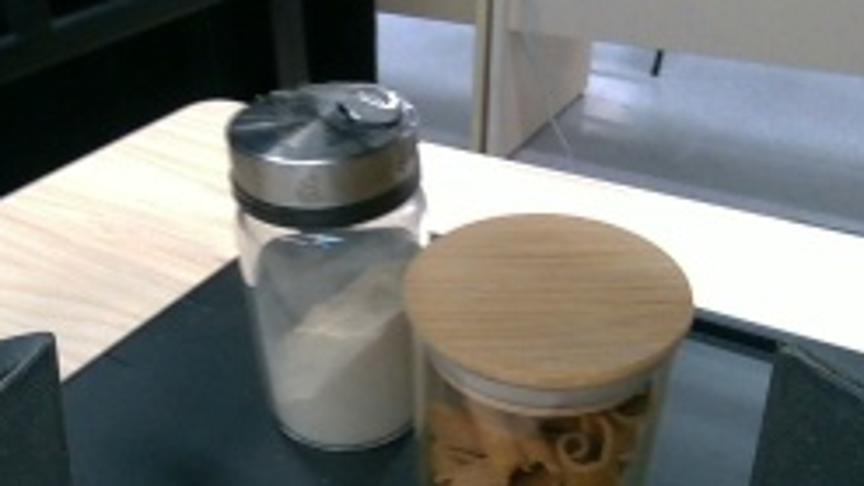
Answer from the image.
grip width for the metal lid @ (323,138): 4.8 cm.
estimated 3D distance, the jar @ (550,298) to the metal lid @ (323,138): 7.2 cm.
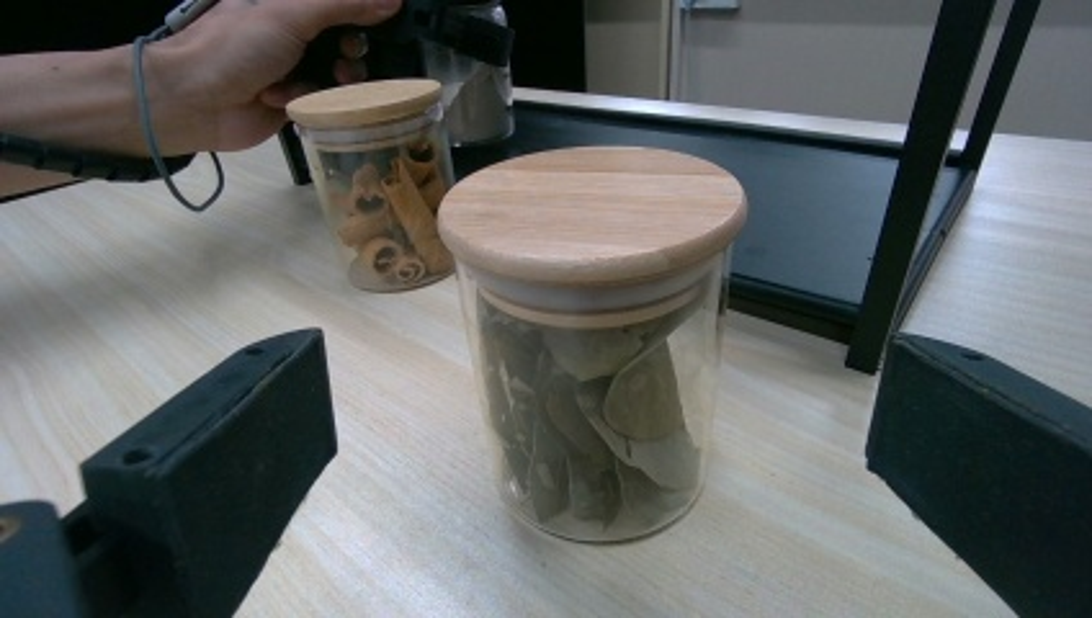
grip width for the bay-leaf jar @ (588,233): 5.9 cm.
